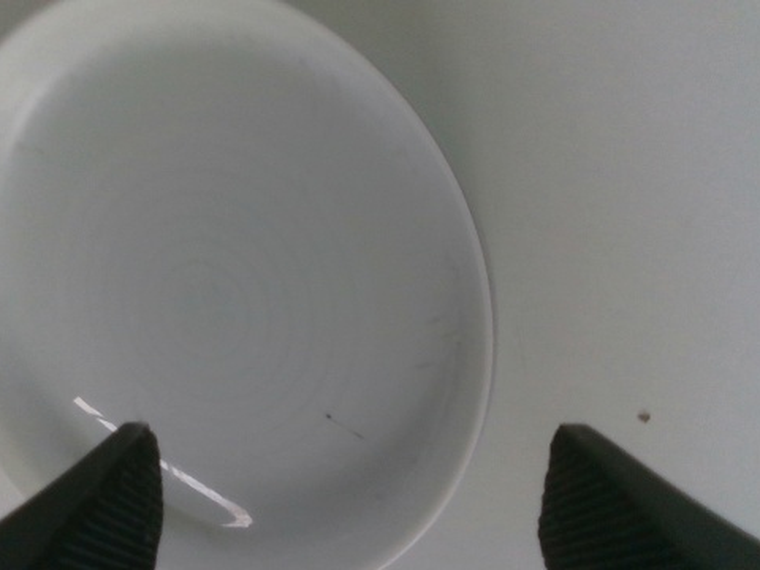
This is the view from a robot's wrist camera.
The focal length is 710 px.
From the wrist cam's point of view, where is the white bowl @ column 209, row 271 relative to the gripper's aim, horizontally and vertically, in meters?
0.035 m to the left and 0.006 m up
How far forward until the jaws are level with the white bowl @ column 209, row 271, in meters?
0.091 m
